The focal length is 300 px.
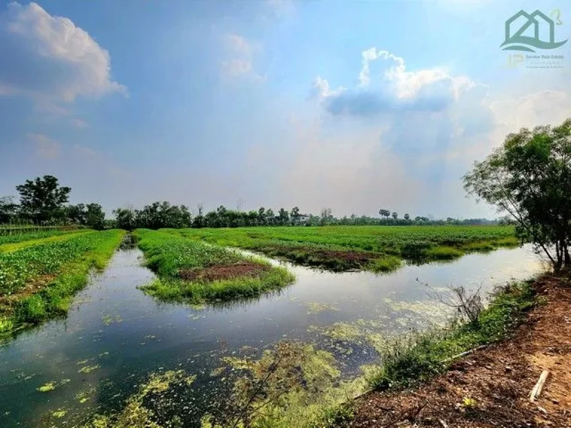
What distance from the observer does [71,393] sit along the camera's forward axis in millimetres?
6641

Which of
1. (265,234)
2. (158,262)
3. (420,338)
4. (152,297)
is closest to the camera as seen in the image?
(420,338)

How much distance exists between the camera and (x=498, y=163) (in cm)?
1755

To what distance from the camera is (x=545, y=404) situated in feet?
16.6

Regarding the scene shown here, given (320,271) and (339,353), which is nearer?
(339,353)

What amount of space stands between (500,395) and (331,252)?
20.7m

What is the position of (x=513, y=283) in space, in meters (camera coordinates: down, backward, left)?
(3.39, -14.69, -11.05)

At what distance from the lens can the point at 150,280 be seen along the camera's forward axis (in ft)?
59.3

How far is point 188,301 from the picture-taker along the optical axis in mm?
13297

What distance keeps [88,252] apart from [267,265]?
57.7ft

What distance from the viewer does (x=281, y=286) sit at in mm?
15898

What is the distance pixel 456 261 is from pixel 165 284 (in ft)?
76.0

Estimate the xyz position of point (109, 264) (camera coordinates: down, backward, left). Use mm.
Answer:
(4147, -24891, 14456)

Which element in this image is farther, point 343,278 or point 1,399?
point 343,278

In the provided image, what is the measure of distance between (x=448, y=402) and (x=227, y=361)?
5.19 m

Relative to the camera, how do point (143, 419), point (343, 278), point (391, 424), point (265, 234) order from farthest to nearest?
point (265, 234) > point (343, 278) > point (143, 419) > point (391, 424)

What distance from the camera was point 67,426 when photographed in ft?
18.3

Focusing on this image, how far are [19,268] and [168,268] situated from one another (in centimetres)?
733

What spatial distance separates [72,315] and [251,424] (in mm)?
10059

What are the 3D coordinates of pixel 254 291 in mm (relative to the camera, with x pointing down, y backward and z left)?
(3708, -14438, 1475)

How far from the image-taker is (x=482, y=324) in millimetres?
9039

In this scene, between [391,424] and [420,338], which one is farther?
[420,338]

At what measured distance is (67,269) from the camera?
18.3m
